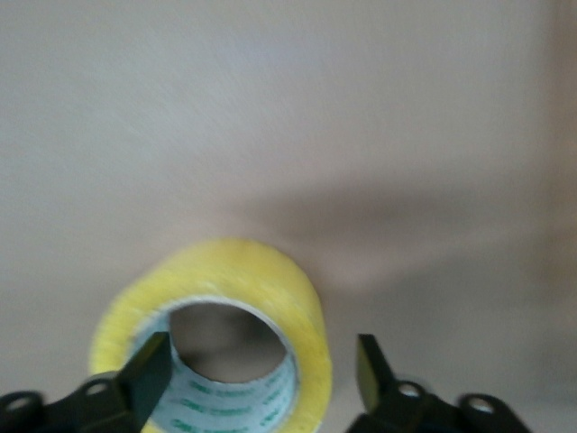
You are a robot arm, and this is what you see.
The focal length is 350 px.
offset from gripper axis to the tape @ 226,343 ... Left by 3 cm, down by 2 cm
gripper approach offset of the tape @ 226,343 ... 4 cm
